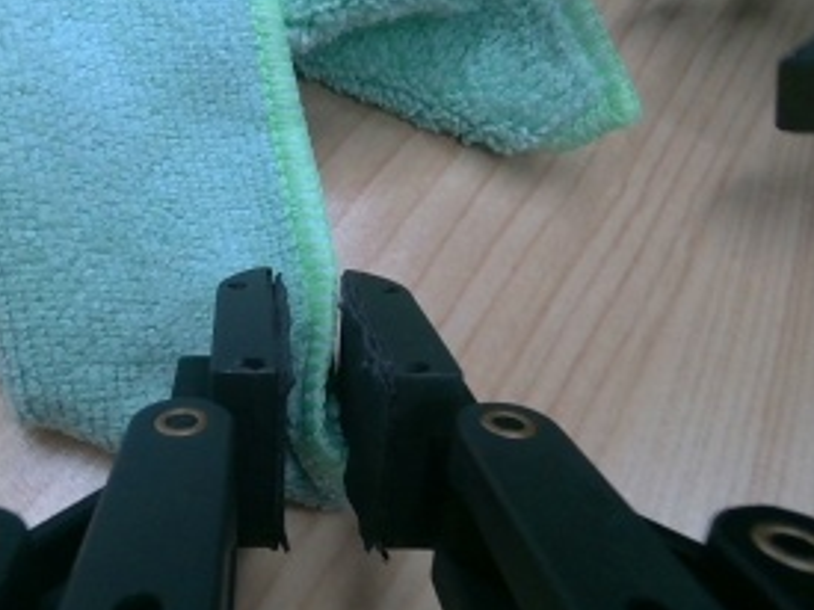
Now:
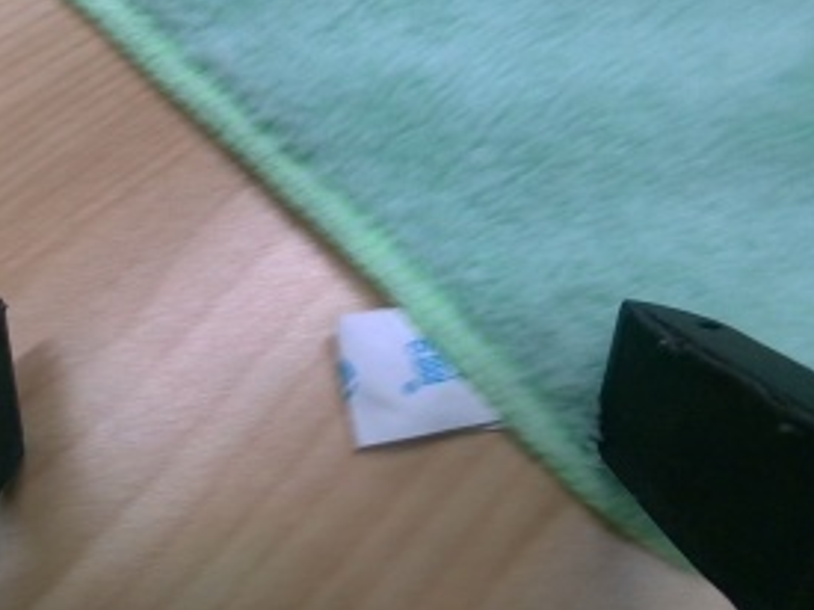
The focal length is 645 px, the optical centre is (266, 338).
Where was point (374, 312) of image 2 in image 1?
out of view
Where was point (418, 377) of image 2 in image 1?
out of view
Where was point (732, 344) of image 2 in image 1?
on the gripper
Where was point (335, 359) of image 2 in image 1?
out of view
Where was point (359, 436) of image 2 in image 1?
out of view
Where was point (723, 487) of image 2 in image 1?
on the gripper
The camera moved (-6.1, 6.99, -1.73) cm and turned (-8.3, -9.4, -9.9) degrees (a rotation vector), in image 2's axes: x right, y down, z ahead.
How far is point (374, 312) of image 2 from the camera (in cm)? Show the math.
Same point in image 1: out of view, so can't triangulate
Estimated depth ≈ 10.6 cm
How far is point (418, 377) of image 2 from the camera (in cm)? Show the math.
Same point in image 1: out of view, so can't triangulate
Estimated depth ≈ 10.3 cm
